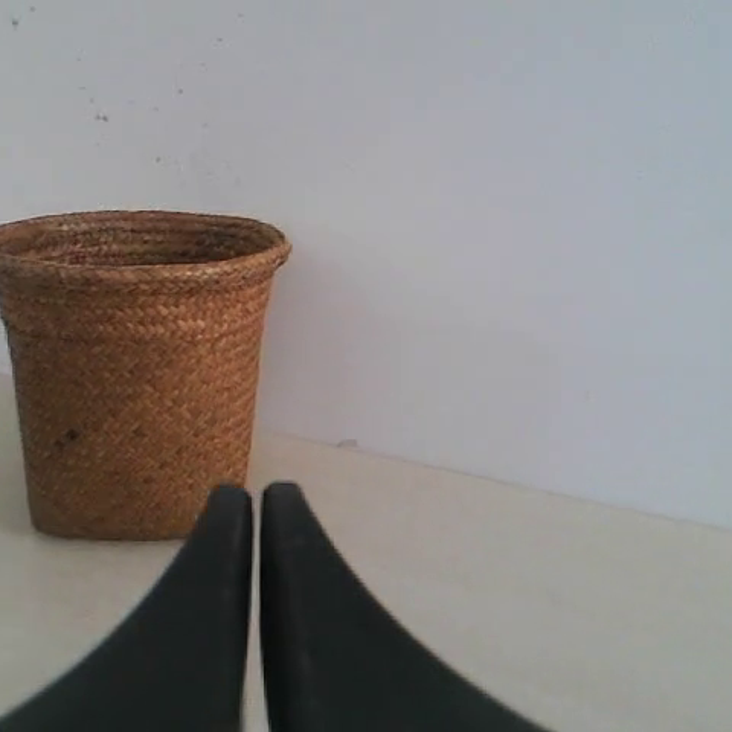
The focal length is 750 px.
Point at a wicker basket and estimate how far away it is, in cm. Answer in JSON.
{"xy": [134, 308], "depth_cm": 52.8}
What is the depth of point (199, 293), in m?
0.54
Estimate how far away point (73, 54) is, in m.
0.75
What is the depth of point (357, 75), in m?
0.64
